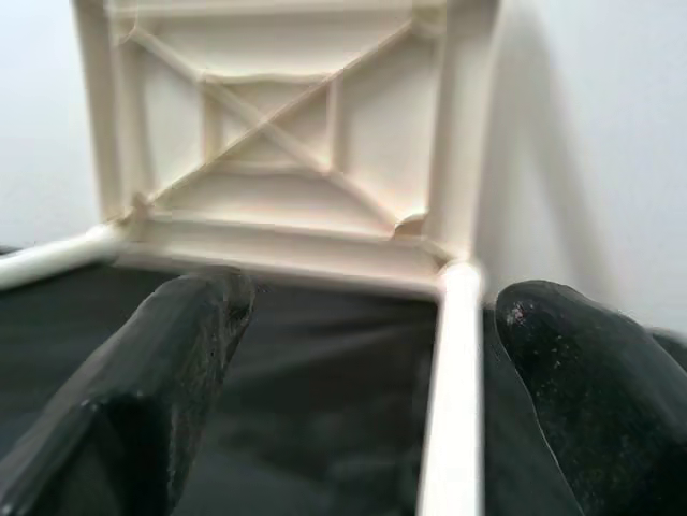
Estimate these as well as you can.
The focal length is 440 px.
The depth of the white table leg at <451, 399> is 22.7 cm.
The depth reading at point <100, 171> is 54.3 cm.
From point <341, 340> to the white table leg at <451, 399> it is 13.7 cm.
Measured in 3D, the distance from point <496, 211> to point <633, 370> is 44.1 cm.
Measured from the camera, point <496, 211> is 47.9 cm away.
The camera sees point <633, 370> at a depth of 6.2 cm.
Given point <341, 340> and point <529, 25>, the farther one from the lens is point <529, 25>.
